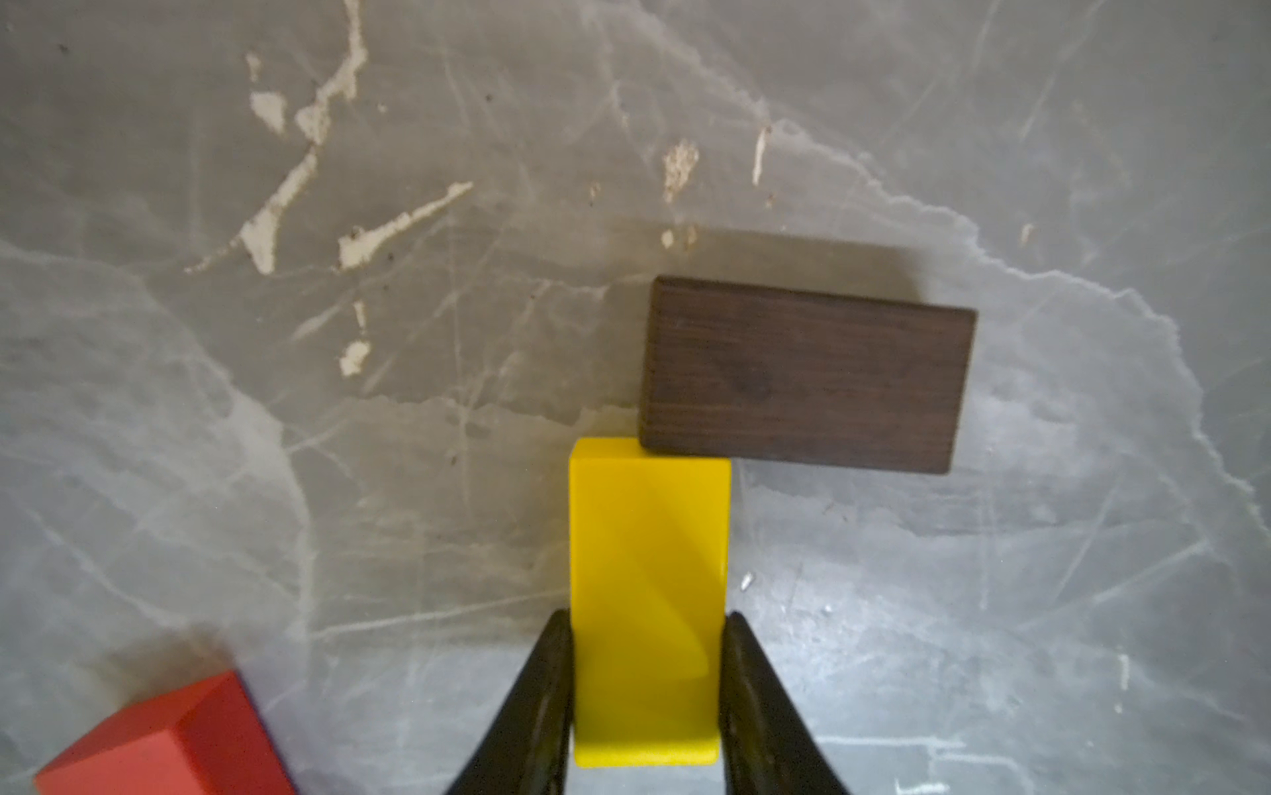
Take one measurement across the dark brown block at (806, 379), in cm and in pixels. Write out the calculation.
Real size: about 5.9 cm
Opposite edges: (643, 363), (963, 395)
Size in pixels = sqrt((963 - 643)^2 + (395 - 363)^2) = 322 px
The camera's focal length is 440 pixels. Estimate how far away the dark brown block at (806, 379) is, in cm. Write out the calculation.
Depth = focal length * real size / size in pixels = 440 * 5.9 / 322 = 8.1 cm
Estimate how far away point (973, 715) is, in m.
0.108
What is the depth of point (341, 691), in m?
0.101
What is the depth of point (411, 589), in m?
0.098
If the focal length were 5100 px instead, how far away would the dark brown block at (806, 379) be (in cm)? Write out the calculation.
Depth = focal length * real size / size in pixels = 5100 * 5.9 / 322 = 93.4 cm
